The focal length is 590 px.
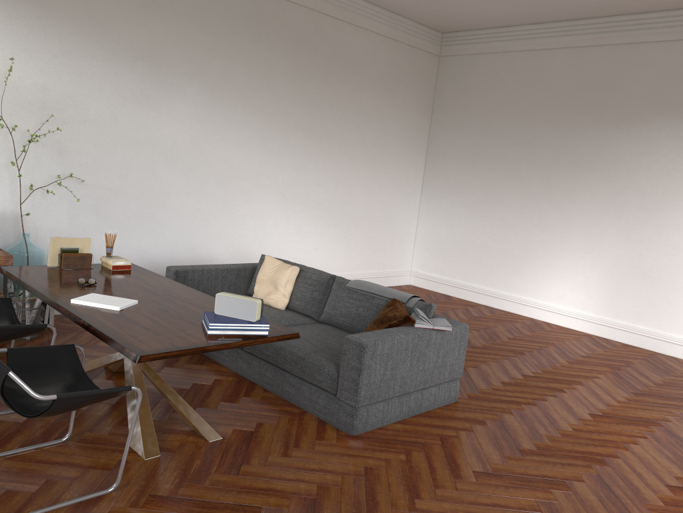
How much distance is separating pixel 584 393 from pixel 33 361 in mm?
4447

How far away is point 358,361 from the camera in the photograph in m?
3.86

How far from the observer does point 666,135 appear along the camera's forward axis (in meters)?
7.02

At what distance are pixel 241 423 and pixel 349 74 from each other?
5548mm

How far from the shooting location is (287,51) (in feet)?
23.8

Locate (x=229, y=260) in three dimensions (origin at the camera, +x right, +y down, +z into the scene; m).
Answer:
(-1.37, -0.11, 7.25)

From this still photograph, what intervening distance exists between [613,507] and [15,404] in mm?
3263

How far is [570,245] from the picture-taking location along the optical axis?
789 cm

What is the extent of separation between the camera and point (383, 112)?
864 centimetres

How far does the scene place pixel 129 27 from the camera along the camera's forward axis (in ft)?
19.3

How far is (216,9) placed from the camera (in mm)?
6477

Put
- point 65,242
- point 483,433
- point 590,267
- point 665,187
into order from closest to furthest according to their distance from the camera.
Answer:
point 483,433
point 65,242
point 665,187
point 590,267

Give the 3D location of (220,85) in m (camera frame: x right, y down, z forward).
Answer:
(-1.37, -2.08, 6.70)

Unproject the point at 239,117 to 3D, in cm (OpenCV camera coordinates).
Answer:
(-120, -178, 695)

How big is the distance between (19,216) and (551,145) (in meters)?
6.49

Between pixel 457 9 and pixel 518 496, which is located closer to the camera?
pixel 518 496

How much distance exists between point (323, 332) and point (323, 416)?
3.05ft

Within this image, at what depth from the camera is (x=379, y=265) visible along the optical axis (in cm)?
925

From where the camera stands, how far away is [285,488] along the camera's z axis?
3198 millimetres

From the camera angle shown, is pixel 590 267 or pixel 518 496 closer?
pixel 518 496

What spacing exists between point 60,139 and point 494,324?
5.44 m

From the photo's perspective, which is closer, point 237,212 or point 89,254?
point 89,254

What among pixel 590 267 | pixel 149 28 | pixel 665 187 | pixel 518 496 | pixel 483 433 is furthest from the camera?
pixel 590 267
